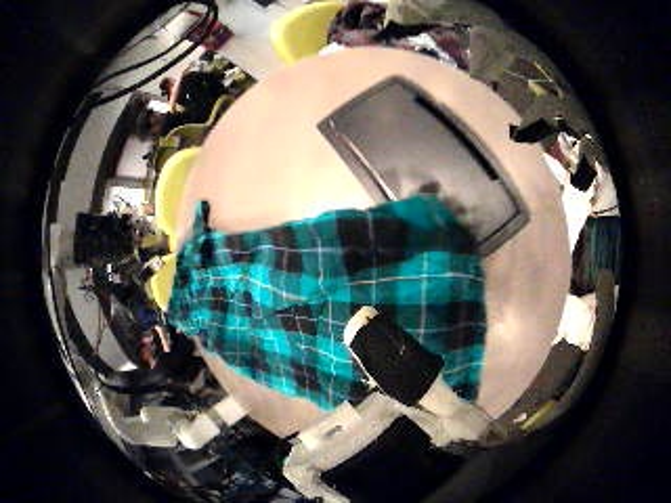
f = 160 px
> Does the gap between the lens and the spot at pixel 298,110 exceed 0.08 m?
Yes.
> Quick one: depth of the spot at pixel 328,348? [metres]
In camera coordinates, the spot at pixel 328,348 has a depth of 0.154 m.
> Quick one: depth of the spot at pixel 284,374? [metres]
The spot at pixel 284,374 appears at a camera distance of 0.183 m.
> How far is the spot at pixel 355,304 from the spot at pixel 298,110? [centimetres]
The spot at pixel 355,304 and the spot at pixel 298,110 sit about 27.4 cm from each other.
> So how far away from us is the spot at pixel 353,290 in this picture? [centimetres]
The z-distance from the camera to the spot at pixel 353,290 is 14.1 cm.
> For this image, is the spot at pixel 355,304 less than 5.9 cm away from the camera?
No.
